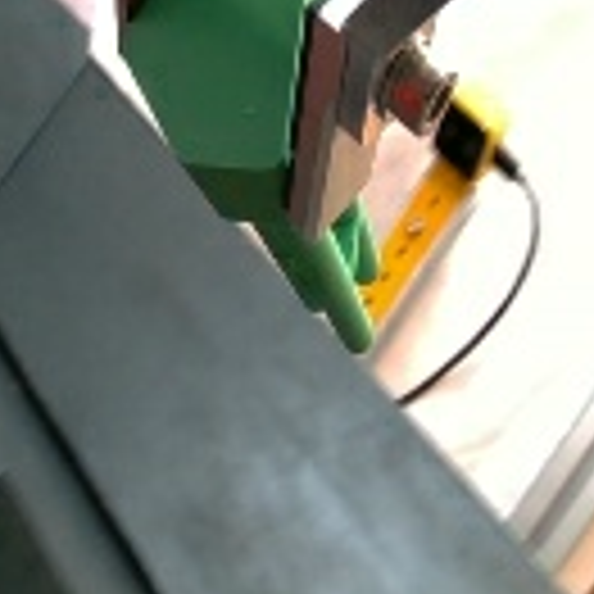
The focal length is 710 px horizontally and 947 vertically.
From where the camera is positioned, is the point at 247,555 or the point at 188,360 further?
the point at 188,360

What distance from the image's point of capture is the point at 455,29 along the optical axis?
25.51 inches

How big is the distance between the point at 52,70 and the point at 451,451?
41.0 cm

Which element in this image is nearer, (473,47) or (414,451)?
(414,451)

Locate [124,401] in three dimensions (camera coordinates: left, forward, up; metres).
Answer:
(0.112, 0.455, -0.051)

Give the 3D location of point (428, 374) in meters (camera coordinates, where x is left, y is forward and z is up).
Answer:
(-0.107, 0.616, -0.047)

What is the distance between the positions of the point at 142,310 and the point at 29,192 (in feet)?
0.410

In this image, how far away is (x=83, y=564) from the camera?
0.375m

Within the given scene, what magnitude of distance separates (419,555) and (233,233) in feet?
0.740

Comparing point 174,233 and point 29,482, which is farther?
point 174,233

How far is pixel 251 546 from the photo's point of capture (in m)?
0.426

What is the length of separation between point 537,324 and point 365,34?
1.688ft

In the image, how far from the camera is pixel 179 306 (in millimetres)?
509

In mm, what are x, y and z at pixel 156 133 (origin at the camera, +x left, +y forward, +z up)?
(122, 604, 106)

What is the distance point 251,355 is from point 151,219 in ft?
0.396

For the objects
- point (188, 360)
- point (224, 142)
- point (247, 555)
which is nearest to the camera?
point (224, 142)

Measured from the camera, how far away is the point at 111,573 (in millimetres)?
389

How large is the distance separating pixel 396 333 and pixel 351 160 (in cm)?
51.1

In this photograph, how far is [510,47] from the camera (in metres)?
0.637

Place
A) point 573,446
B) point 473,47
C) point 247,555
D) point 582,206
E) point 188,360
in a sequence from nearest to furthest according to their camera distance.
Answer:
point 247,555 → point 188,360 → point 573,446 → point 582,206 → point 473,47

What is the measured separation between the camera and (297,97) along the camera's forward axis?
12.9 centimetres

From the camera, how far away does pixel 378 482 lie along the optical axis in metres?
0.473

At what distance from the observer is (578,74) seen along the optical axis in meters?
0.615
